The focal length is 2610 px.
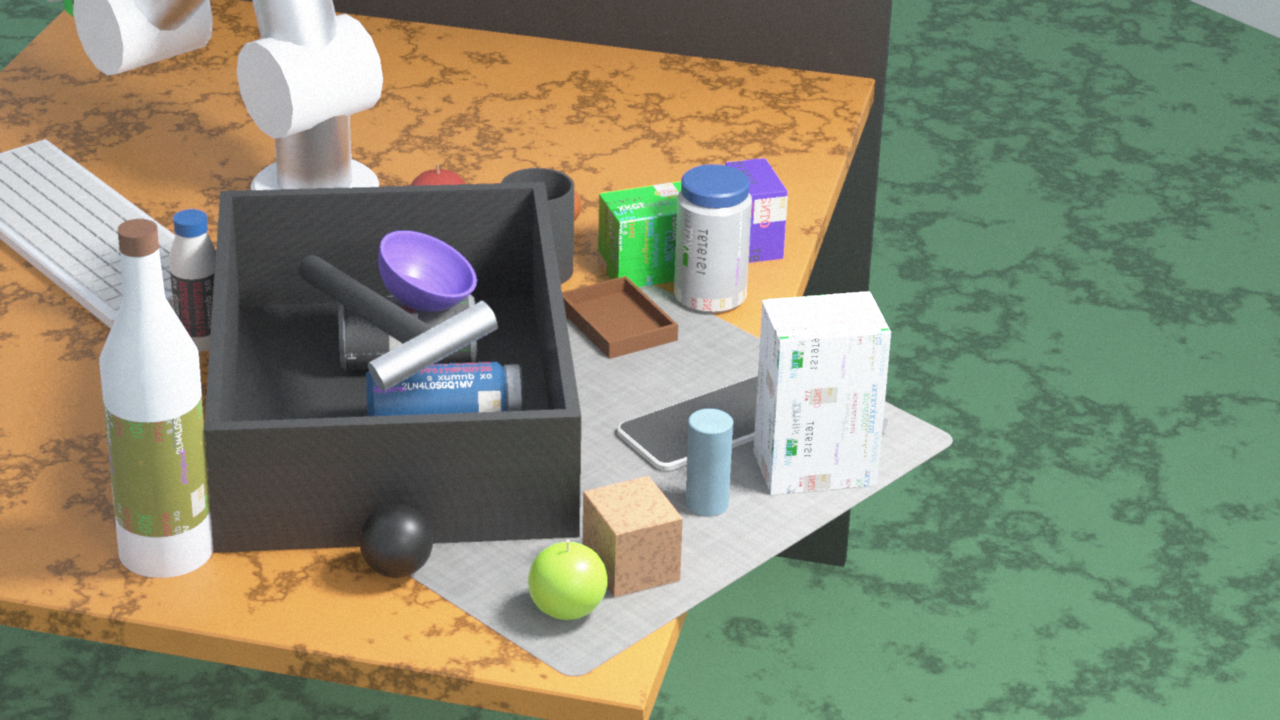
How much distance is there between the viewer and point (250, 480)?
209.5 centimetres

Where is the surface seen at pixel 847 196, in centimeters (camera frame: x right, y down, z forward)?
(23.9, -18.8, 299.7)

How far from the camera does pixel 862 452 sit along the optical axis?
7.259ft

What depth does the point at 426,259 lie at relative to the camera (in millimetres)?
2358

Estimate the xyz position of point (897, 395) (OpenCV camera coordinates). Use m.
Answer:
(0.357, 0.049, 3.611)

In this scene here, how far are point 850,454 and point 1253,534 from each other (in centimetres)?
130.0

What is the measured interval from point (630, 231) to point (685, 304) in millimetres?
87

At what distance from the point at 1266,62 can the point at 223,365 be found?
111.95 inches

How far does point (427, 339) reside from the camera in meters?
2.154

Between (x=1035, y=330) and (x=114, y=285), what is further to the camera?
(x=1035, y=330)

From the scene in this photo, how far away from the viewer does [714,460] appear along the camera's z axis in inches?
85.00

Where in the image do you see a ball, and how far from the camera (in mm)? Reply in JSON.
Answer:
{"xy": [396, 541], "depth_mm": 2070}

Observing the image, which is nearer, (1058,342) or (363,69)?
(363,69)

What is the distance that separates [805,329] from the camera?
215.2 centimetres

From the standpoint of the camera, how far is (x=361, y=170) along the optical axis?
2625 mm

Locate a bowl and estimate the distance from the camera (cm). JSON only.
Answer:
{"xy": [424, 271], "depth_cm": 235.7}

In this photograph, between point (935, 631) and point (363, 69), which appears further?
point (935, 631)

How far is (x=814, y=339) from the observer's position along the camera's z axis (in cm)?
214.2

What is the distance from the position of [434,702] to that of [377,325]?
2.936 ft
